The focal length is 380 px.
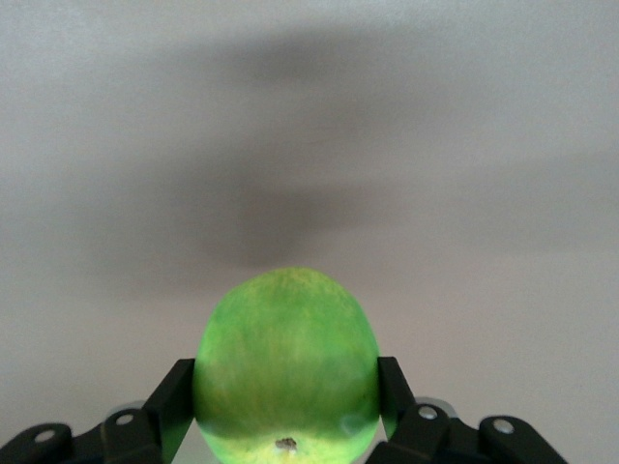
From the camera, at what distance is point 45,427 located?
0.334 ft

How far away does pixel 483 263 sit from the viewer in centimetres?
33.7

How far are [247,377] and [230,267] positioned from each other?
25.2cm

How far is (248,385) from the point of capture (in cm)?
12.6

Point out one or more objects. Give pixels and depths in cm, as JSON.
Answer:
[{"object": "apple", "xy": [285, 362], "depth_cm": 12.7}]

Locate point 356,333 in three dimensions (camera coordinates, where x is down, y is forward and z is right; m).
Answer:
(0.038, 0.145, 0.017)

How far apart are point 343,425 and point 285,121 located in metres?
0.225

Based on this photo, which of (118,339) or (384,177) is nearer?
(384,177)

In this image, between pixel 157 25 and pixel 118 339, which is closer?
pixel 157 25

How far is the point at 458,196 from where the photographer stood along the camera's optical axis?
1.008 ft

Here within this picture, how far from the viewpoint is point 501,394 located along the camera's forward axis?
1.401 ft

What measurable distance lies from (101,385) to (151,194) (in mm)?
320

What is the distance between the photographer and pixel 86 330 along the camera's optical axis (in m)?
0.443

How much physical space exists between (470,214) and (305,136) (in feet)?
0.500

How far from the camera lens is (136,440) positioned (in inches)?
3.88

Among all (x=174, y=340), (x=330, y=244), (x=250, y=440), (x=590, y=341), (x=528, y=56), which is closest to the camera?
(x=250, y=440)

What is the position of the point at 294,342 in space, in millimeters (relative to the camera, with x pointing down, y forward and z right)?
(38, 131, -6)

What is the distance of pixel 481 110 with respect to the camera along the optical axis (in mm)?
271
